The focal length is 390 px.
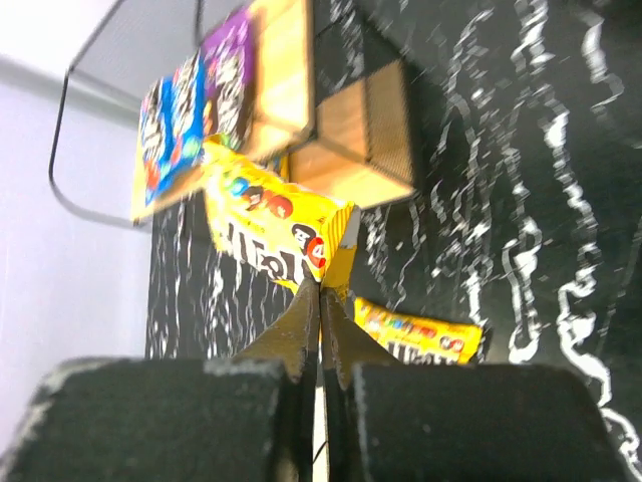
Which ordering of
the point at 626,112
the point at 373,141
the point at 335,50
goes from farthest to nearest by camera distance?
the point at 335,50 → the point at 373,141 → the point at 626,112

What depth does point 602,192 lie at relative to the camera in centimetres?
29.2

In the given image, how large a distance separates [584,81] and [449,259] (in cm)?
17.9

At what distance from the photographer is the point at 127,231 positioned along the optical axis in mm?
815

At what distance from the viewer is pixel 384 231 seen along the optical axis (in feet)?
1.372

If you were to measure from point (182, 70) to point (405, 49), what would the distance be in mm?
240

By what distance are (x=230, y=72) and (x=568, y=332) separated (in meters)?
0.335

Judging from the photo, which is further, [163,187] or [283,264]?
[163,187]

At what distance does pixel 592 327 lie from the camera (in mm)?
284

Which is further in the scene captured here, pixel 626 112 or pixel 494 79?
pixel 494 79

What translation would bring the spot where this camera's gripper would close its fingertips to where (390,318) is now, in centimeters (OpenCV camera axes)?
(6.4, 5.1, 22.6)

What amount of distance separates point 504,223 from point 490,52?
0.166m

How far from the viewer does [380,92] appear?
42.9cm

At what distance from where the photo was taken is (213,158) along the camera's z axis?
174mm

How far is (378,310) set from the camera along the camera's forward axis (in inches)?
15.40

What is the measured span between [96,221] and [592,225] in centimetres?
81.0

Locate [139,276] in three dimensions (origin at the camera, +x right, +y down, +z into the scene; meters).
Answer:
(-0.378, 0.064, 0.799)

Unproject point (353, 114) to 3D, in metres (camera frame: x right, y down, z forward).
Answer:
(0.033, -0.149, 0.450)

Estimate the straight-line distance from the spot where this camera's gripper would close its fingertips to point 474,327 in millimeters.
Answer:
226

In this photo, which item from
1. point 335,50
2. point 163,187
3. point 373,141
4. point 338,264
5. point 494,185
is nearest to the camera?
point 338,264

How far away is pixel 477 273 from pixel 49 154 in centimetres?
78.0

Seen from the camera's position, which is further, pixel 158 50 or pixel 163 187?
pixel 158 50

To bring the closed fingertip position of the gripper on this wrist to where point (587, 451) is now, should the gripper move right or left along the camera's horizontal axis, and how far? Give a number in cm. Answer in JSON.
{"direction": "right", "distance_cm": 2.2}

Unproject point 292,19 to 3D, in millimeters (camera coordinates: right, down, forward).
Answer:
(-25, -174, 302)

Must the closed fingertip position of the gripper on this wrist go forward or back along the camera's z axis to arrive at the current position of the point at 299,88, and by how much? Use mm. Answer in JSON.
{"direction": "forward", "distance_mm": 134}

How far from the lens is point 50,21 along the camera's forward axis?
1.996 feet

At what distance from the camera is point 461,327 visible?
1.100 ft
